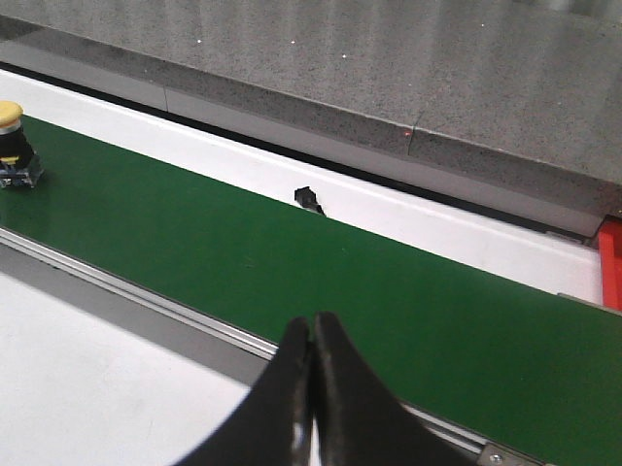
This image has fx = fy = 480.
The difference in camera distance, pixel x=119, y=36 minus pixel x=352, y=239, is 0.250 metres.
Of pixel x=115, y=201 and pixel x=548, y=218, the shallower in depth is pixel x=115, y=201.
In this image, the depth of pixel x=61, y=203 is roughly 0.445 metres.
Along the camera's viewing axis, pixel x=67, y=389 is 0.380 metres out.
The real-world distance between pixel x=67, y=389 and pixel x=489, y=72 is approximately 0.628 metres.
The estimated depth of pixel x=489, y=72 from the camera is 0.670 metres.
